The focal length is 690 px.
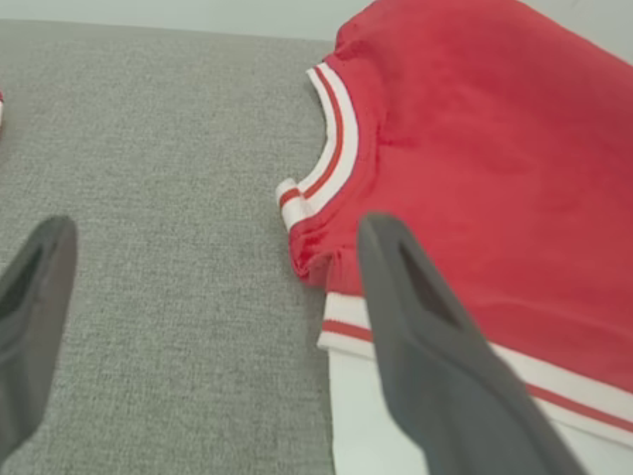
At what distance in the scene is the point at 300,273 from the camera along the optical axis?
0.250 metres

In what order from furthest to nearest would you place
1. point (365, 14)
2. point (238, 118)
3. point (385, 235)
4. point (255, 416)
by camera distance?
1. point (365, 14)
2. point (238, 118)
3. point (255, 416)
4. point (385, 235)

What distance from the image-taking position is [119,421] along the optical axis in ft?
0.669

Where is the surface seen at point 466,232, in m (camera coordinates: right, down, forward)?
(0.059, -0.002, 0.282)

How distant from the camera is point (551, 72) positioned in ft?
1.062

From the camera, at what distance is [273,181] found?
302 millimetres

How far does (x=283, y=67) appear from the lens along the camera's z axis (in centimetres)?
41.3

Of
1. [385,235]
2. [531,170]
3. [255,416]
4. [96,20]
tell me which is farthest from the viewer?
[96,20]

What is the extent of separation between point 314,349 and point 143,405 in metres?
0.060

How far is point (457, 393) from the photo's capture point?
8.0cm

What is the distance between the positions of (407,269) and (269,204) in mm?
195

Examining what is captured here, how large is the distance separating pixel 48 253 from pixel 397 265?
50mm

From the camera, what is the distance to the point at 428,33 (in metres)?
0.349

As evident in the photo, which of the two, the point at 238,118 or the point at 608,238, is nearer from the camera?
the point at 608,238

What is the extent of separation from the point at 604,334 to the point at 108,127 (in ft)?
0.761

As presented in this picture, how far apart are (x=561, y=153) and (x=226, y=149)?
14.7 cm

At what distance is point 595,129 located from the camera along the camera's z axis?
309 mm

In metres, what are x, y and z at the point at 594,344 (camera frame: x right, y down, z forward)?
(0.090, 0.035, 0.237)

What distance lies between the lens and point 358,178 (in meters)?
0.303

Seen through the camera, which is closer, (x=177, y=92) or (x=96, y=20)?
(x=177, y=92)

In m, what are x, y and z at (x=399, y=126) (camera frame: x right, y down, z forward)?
(0.040, -0.054, 0.338)

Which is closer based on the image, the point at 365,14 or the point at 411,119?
the point at 411,119

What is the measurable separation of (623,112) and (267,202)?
158 millimetres
